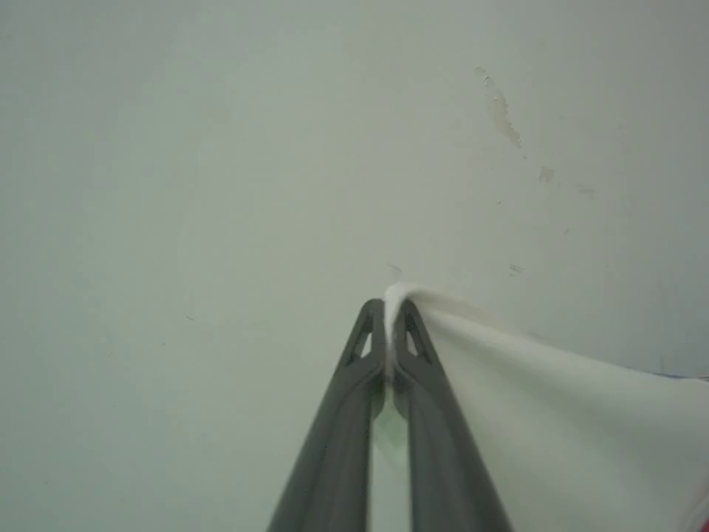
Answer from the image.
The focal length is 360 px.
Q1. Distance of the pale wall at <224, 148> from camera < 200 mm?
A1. no

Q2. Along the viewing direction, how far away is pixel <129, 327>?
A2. 356 mm

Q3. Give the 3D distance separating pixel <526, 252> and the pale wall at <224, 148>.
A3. 313 mm

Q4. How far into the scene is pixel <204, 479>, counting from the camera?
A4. 358 mm

